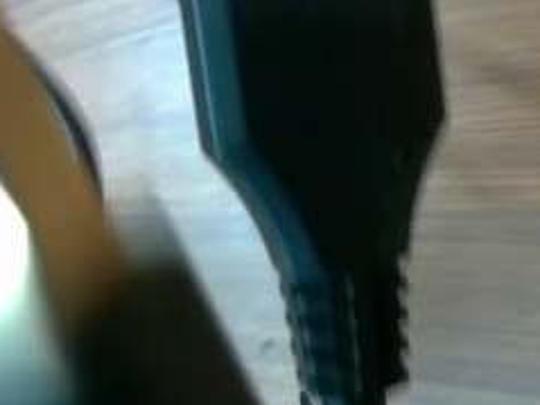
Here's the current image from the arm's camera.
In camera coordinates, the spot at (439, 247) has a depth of 12.8 in.
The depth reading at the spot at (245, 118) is 3.2 in.
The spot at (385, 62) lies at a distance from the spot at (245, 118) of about 0.7 in.
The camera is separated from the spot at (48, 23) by 19.2 in.
